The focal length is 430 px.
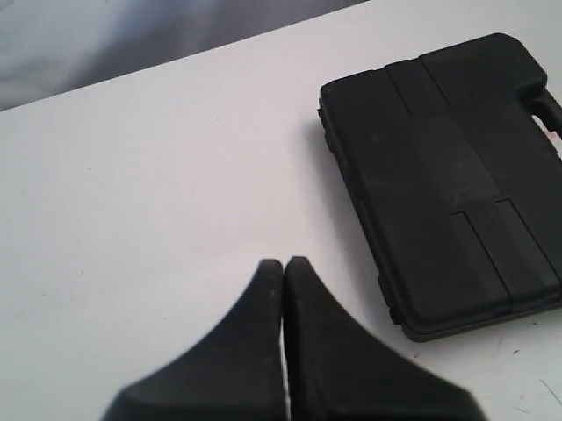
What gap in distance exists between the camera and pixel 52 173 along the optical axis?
54.0 cm

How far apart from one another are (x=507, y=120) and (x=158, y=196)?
1.193 ft

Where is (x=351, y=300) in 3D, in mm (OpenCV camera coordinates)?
(65, 99, 390)

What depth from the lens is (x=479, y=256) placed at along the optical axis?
1.087ft

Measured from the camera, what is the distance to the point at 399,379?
61 mm

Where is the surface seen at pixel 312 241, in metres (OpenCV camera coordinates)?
(0.033, 0.050, 0.427)

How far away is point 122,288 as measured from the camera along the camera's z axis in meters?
0.438

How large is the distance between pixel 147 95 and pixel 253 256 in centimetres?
29.2

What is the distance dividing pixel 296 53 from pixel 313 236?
10.71 inches

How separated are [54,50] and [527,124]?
70.5cm

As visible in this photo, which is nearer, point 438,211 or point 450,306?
point 450,306

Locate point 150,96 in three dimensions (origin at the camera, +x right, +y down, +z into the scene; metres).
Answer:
(-0.173, -0.128, 0.584)

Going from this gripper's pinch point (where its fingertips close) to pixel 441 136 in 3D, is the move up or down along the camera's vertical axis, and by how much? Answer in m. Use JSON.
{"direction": "up", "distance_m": 0.082}

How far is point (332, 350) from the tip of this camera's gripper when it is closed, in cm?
4.9

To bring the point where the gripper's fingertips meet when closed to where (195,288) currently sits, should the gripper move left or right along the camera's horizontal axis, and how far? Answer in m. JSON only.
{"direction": "left", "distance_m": 0.084}

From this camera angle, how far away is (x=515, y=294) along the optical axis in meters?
0.314

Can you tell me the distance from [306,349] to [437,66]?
1.410 feet

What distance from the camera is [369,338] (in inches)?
3.02

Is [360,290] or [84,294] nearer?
[360,290]

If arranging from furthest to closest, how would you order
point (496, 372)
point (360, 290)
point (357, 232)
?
1. point (357, 232)
2. point (360, 290)
3. point (496, 372)

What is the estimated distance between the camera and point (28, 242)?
48.9 centimetres

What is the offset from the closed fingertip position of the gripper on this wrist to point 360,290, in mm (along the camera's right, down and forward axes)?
(72, 59, 274)

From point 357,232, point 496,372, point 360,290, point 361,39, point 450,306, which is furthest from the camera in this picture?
point 361,39

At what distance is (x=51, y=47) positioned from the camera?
0.721 m

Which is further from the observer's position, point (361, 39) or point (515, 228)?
point (361, 39)

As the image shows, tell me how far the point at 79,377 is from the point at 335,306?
39.2 centimetres

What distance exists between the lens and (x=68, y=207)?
1.661 feet
